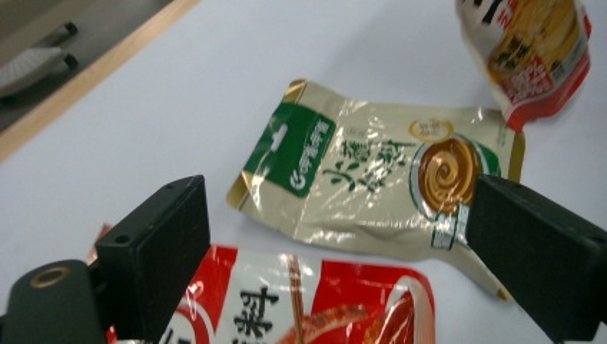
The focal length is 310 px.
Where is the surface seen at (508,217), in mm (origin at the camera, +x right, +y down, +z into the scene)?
(52, 12, 78)

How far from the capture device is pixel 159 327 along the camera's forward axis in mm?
69

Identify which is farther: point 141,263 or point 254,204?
point 254,204

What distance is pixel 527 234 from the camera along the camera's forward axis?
0.237ft

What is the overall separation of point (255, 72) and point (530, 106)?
22.6cm

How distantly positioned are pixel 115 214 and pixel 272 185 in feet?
0.447

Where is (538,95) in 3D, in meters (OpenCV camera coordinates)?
(0.148, -0.047, 0.192)

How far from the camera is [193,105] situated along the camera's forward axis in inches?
11.62

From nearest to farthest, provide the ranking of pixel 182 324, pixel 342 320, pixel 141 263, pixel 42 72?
pixel 141 263 → pixel 342 320 → pixel 182 324 → pixel 42 72

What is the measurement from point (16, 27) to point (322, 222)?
1.343m

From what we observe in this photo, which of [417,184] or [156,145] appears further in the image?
[156,145]

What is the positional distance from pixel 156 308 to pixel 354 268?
0.127m

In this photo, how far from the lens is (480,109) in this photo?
222mm

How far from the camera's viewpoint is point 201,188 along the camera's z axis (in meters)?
0.090

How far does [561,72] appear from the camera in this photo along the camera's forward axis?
7.15 inches

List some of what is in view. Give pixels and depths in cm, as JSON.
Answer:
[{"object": "red packet", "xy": [301, 301], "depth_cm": 17.1}]

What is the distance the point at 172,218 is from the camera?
7.4 cm

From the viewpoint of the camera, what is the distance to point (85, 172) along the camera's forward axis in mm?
276
